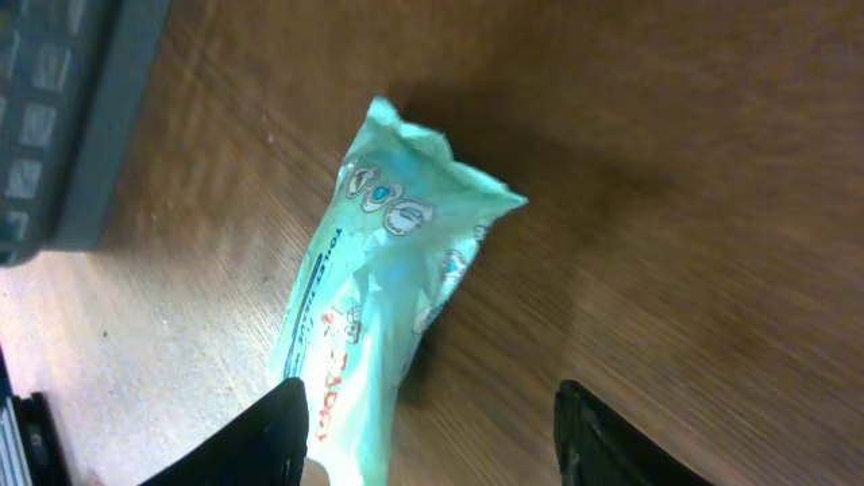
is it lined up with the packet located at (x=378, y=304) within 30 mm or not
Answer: Yes
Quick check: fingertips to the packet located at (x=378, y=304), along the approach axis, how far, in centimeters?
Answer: About 3.3 cm
